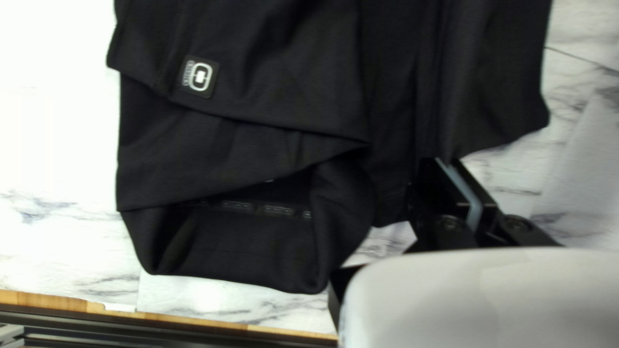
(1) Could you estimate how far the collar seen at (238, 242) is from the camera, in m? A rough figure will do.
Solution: 0.26 m
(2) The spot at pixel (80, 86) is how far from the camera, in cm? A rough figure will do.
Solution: 22 cm
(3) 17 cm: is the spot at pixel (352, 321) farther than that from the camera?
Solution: nope
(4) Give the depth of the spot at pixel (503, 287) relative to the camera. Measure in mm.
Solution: 71 mm
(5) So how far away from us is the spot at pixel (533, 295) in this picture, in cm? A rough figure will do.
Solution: 7 cm
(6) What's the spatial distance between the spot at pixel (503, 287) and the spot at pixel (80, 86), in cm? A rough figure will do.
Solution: 25 cm
